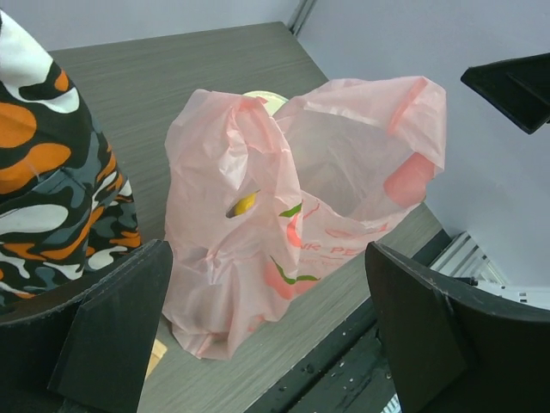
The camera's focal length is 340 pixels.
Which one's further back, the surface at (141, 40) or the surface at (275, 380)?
The farther one is the surface at (141, 40).

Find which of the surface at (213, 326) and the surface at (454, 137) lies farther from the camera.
the surface at (454, 137)

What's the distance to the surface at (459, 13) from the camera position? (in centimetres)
Roughly 66.1 cm.

